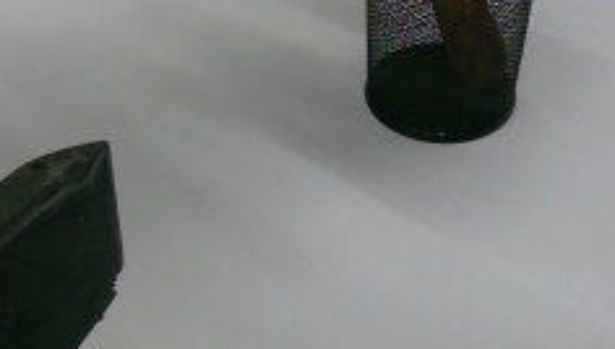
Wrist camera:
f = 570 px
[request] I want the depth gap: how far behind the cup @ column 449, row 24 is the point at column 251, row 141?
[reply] 6.4 centimetres
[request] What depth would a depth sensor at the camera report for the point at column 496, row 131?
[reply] 28.8 centimetres
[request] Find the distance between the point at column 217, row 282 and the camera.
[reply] 24.1 centimetres
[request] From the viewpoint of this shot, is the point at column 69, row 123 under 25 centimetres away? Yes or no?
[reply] no
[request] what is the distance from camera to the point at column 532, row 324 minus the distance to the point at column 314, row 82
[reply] -11.5 centimetres
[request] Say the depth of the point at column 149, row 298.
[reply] 23.9 centimetres
